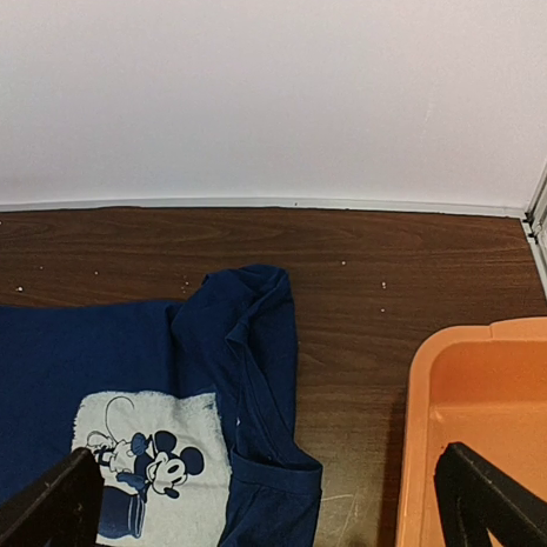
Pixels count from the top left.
[request] Between saying the orange tub located at (535, 393) is on the photo's right and saying it is on the photo's left, which is accurate, the second or the first? Format: JSON
[reply] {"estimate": "the first"}
[request] Suppose a toy car drives from the orange tub located at (535, 393) straight to the photo's right side. Does it have to cross the middle of the photo? Format: JSON
[reply] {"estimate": "no"}
[request] If the camera pans right, does the navy T-shirt located at (175, 391) leave the frame later or earlier than whatever is at the centre right now? Format: JSON
[reply] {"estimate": "earlier"}
